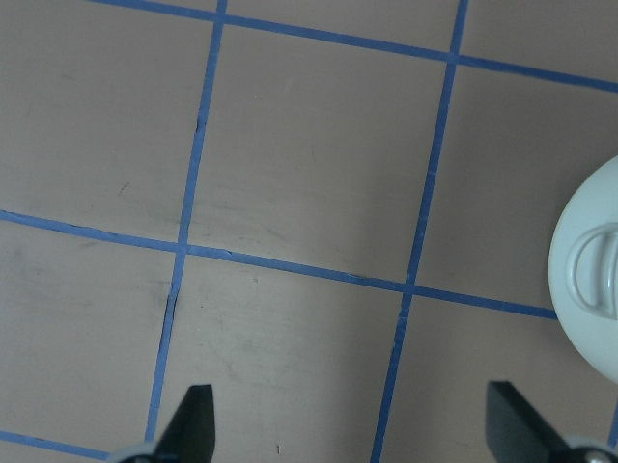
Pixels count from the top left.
**Question:** Quick one: lateral offset from the jaws to the loop handle at column 591, row 275?
[A] left: 203 mm [B] right: 203 mm
**Answer:** [B] right: 203 mm

**Question:** Compute the distance along the gripper's forward axis from the finger tips to the loop handle at column 591, row 275.
[A] 184 mm [B] 317 mm
**Answer:** [A] 184 mm

**Question:** vertical offset, wrist-cam image, gripper line to the loop handle at column 591, row 275
Measure in mm. Roughly is fine.
**Answer:** up: 5 mm

